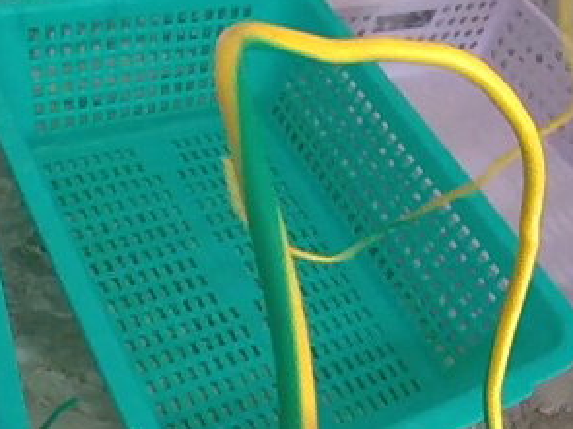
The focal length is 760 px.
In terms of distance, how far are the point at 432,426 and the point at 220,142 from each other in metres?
0.309

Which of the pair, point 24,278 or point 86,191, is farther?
point 86,191

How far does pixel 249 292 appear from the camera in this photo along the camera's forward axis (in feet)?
1.666

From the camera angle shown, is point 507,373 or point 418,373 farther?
point 418,373

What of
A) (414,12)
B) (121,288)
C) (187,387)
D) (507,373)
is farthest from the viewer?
(414,12)

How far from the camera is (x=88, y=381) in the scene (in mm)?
440

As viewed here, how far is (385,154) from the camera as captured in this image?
20.68 inches

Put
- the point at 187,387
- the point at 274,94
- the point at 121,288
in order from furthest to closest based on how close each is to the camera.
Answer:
the point at 274,94 → the point at 121,288 → the point at 187,387

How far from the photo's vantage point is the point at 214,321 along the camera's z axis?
48.6 centimetres

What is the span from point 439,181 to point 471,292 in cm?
7.3

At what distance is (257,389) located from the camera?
461mm

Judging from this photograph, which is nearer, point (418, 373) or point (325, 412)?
point (325, 412)

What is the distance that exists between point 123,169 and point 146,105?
0.056m

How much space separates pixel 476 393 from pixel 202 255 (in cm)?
21.7

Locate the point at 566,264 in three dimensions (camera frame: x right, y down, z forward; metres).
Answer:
(0.225, 0.041, 0.613)

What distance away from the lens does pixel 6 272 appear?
473 millimetres

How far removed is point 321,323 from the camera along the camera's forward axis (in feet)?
1.674

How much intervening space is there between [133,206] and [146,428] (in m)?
0.237

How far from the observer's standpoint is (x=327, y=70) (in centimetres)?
56.4

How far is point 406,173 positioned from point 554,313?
137 millimetres

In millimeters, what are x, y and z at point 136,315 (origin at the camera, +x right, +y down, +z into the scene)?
(-94, 63, 473)

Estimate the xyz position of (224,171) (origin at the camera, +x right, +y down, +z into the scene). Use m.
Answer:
(-0.047, -0.031, 0.575)

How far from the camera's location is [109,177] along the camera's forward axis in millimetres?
543
